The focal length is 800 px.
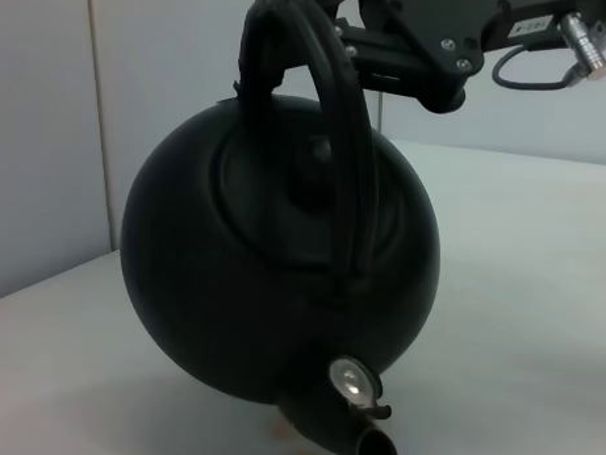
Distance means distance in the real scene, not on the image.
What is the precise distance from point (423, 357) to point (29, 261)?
10.28 inches

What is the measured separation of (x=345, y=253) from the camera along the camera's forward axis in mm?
254

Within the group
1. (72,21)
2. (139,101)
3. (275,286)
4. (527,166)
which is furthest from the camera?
(527,166)

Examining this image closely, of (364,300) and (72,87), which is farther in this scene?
(72,87)

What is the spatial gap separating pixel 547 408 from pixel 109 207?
32.7 centimetres

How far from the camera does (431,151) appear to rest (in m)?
0.835

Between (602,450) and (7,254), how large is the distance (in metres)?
0.357

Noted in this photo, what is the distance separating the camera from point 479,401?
37.8 centimetres

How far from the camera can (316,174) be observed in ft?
0.900

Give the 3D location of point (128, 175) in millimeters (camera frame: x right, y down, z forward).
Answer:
(-125, -37, 570)

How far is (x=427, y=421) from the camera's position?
0.362 metres

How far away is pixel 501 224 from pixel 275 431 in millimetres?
324

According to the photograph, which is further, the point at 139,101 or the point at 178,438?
the point at 139,101

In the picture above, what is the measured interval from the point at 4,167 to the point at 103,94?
8.8 centimetres

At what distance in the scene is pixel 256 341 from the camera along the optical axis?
0.263 m

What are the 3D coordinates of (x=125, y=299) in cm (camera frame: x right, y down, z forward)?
(-10.9, 4.4, 49.0)

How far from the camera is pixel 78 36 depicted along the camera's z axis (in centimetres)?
51.0

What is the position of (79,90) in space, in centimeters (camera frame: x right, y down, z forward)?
(-14.4, -8.9, 52.0)

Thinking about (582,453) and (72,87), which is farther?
(72,87)

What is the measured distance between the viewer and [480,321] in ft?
1.505

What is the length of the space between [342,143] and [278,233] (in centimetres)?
4.2

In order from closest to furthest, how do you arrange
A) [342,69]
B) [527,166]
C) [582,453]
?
[342,69]
[582,453]
[527,166]

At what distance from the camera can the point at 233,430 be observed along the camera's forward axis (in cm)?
35.5
